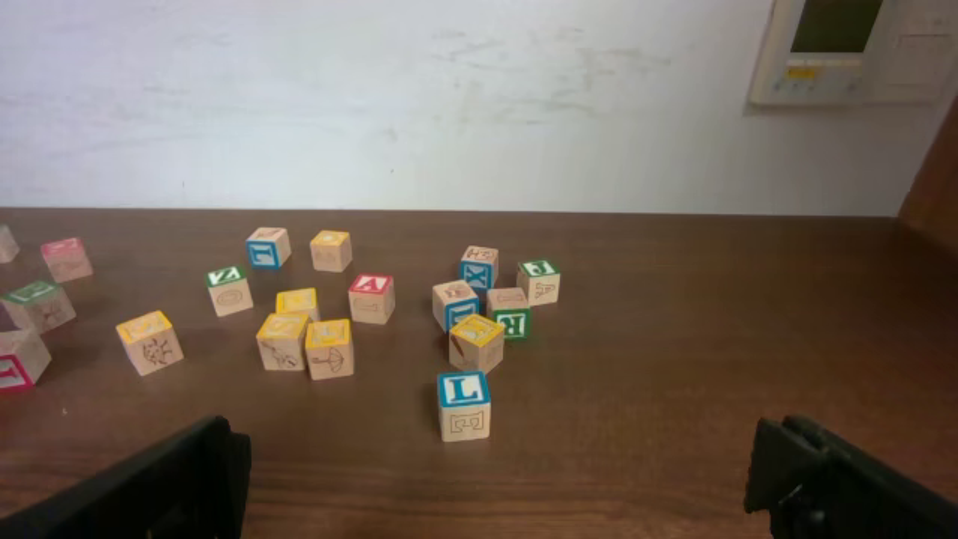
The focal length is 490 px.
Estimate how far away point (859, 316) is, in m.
0.436
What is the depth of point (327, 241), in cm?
48.3
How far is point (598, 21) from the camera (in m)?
0.527
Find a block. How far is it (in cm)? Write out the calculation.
Position in the image: (464, 388)
Endpoints: (462, 373), (467, 439)
Size in pixels = √((467 - 462)² + (439 - 373)²) = 66 px
True size ≈ 4.1 cm
Depth = focal length · true size / size in pixels = 490 · 4.1 / 66 = 30.4 cm
